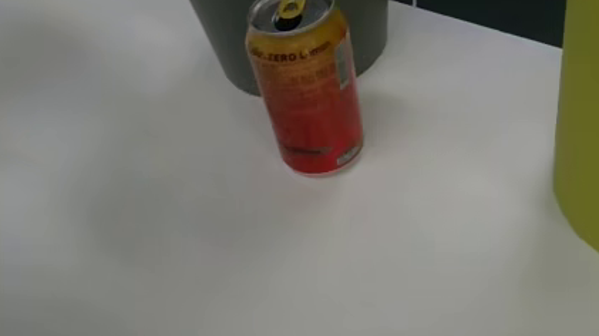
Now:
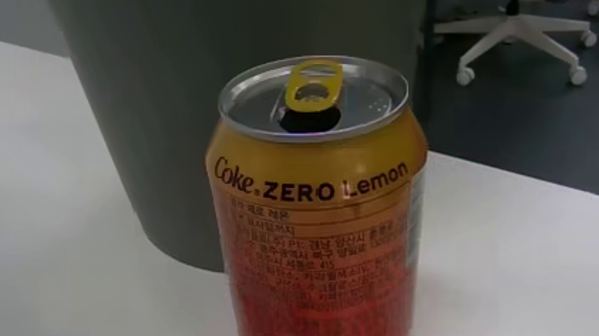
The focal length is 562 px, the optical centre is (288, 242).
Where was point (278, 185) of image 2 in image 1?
[273, 55]
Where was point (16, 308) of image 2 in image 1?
[156, 124]
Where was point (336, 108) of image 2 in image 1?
[301, 15]
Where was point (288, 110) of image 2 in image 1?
[279, 17]
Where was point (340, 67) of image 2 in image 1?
out of view
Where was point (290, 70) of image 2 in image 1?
out of view
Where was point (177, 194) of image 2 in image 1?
[240, 52]
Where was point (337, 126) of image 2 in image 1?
[299, 25]
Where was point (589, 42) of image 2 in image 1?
out of view
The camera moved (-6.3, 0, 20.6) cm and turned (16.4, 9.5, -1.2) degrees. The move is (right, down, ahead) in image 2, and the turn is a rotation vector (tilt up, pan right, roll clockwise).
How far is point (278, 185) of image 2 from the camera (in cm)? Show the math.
Match in image 1: (273, 55)
Lens distortion: small
Corrected for the turn = (273, 55) rotated by (-16.4, -9.5, 1.2) degrees = (183, 220)
Parallax in x = 183 − 278 = -95 px
Pixels from centre = 183 − 288 = -105 px
Depth = (focal length × move right − pixels from centre × move ahead) / parallax = (562 × (-6.3) − (-105) × 20.6) / (-95) = (-3540.6 − (-2163)) / (-95) = -1377.6 / (-95) = 14.5 cm
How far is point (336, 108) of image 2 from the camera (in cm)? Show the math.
Match in image 1: (301, 15)
Lens distortion: small
Corrected for the turn = (301, 15) rotated by (-16.4, -9.5, 1.2) degrees = (212, 185)
Parallax in x = 212 − 336 = -124 px
Pixels from centre = 212 − 288 = -76 px
Depth = (focal length × move right − pixels from centre × move ahead) / parallax = (562 × (-6.3) − (-76) × 20.6) / (-124) = (-3540.6 − (-1565.6)) / (-124) = -1975 / (-124) = 15.9 cm
